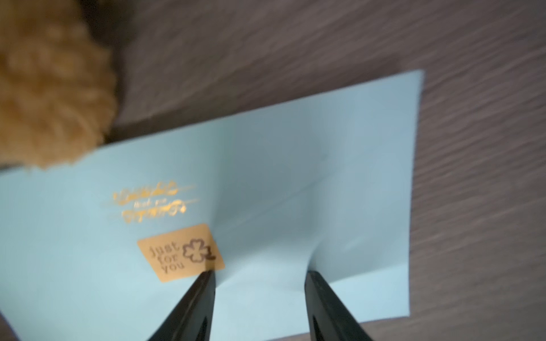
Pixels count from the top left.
Can you estimate how far the point at <283, 320> is from the light blue envelope at pixel <265, 191>? Give it in mm.
Answer:
Approximately 72 millimeters.
Compute the depth of the light blue envelope at pixel <265, 191> in camera coordinates. Give it in mm.
Answer:
Approximately 83 millimeters.
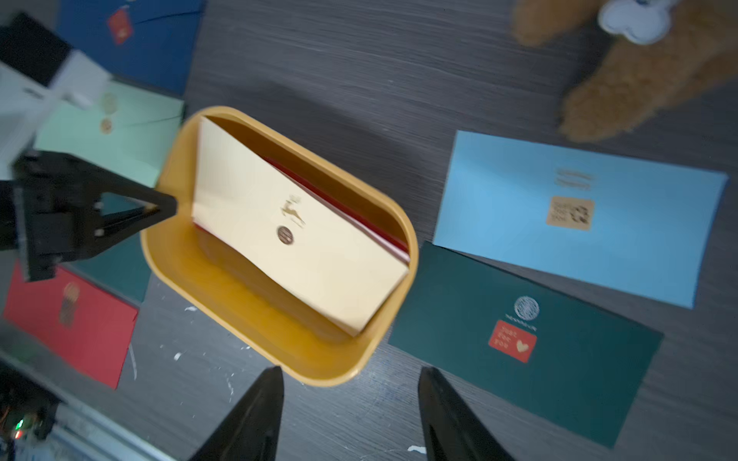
Can you estimate how far the cream envelope at pixel <295, 239> is from the point at <566, 113>? Give it in mm.
Answer:
Approximately 270 millimeters.
Compute the depth of the cream envelope at pixel <295, 239> in camera coordinates. Give it in mm.
Answer:
Approximately 242 millimeters.
